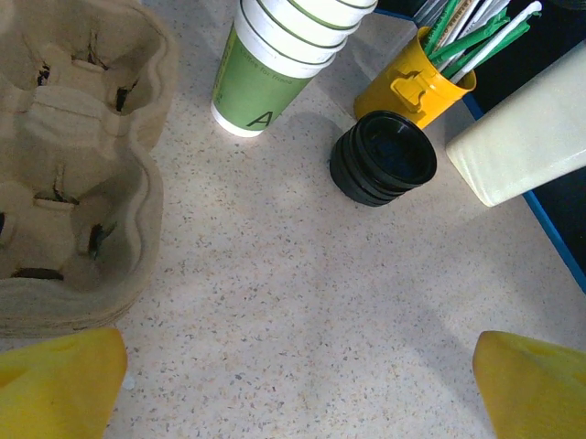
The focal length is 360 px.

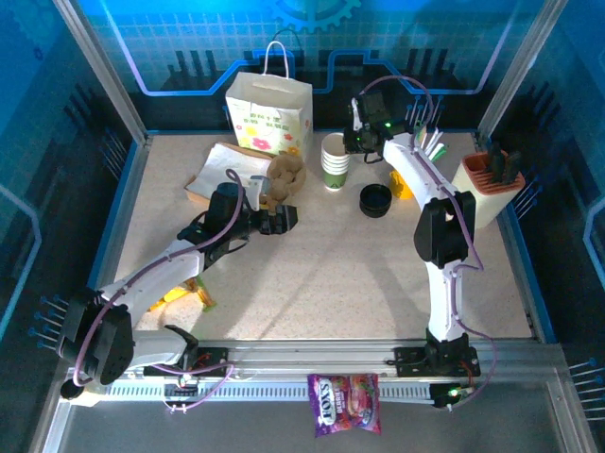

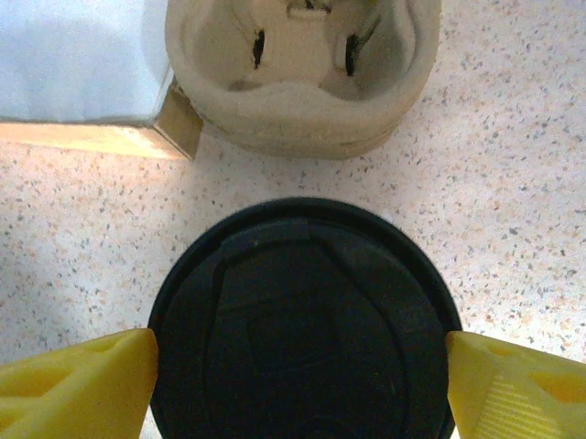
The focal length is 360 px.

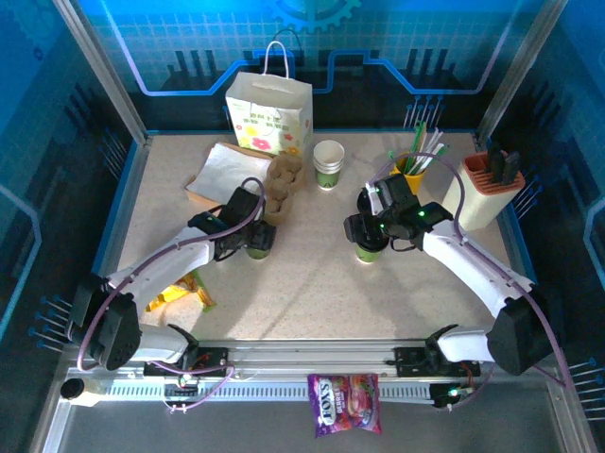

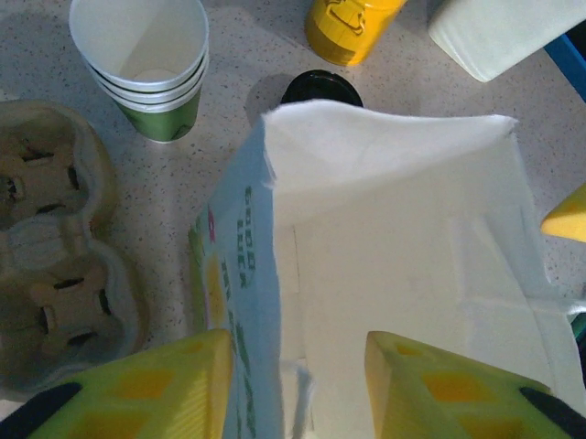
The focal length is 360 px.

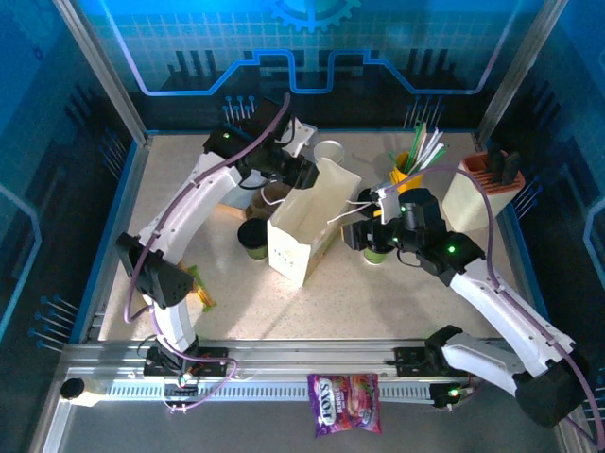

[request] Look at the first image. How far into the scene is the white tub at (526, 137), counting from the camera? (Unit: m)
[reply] Around 0.452 m.
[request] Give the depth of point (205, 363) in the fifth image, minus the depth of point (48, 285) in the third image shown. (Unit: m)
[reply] -0.144 m.
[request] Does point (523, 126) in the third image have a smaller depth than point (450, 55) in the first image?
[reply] Yes.
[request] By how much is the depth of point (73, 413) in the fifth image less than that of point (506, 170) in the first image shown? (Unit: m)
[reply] 0.430 m.
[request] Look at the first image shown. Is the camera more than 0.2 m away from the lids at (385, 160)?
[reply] Yes.
